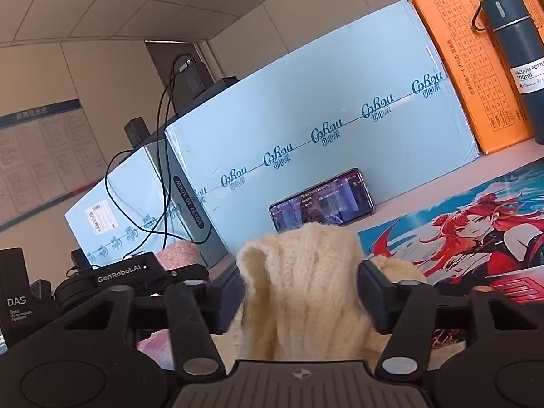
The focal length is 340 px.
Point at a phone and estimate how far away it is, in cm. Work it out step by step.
Pixel: (322, 200)
Edges: (275, 229), (367, 188)
Span in pixels = sqrt((367 - 275)**2 + (229 - 188)**2) = 101 px
Actual span ~ 16.5 cm
Depth = focal length * actual span / span in pixels = 340 * 16.5 / 101 = 55.5 cm
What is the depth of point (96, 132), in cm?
250.9
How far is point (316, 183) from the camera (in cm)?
54.4
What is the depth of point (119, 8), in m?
2.45
